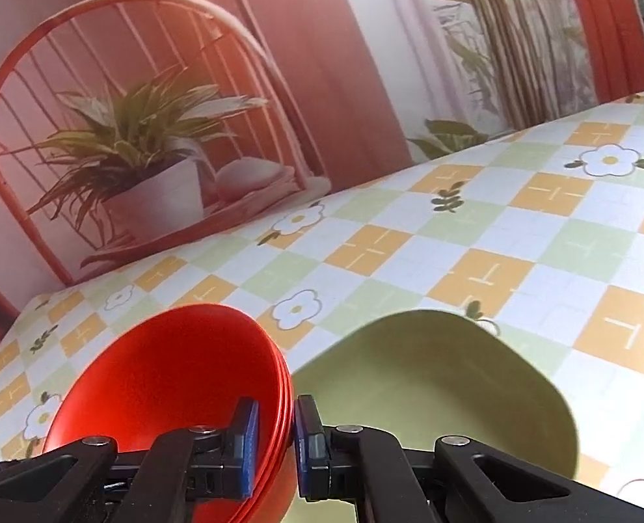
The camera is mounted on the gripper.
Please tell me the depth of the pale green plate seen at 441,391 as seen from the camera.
25.0 cm.
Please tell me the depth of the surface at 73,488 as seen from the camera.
6.5 cm.
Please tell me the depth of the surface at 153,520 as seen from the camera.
5.9 cm.
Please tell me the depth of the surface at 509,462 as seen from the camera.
8.0 cm.
